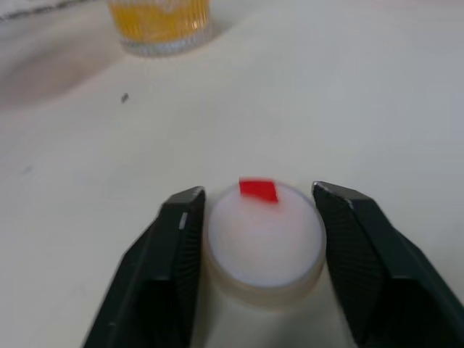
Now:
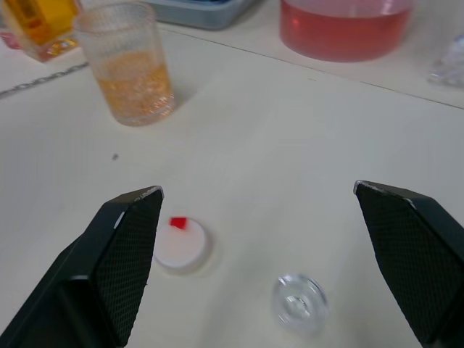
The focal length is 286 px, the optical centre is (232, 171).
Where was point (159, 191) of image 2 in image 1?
on the gripper
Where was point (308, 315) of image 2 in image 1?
out of view
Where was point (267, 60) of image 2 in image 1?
out of view
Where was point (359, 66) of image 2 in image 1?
out of view
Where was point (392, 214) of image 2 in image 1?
on the gripper
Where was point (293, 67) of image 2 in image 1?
out of view
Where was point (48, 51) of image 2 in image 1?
out of view
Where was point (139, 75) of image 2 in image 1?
out of view
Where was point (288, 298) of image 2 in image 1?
out of view
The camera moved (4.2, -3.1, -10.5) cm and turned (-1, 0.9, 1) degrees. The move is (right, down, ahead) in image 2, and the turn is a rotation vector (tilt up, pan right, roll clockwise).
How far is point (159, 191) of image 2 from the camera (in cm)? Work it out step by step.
Match in image 1: it moves with the camera, so can't triangulate
Depth by eye ≈ 10.0 cm
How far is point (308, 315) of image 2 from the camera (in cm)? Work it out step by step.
Match in image 1: out of view, so can't triangulate
Depth by eye ≈ 15.3 cm
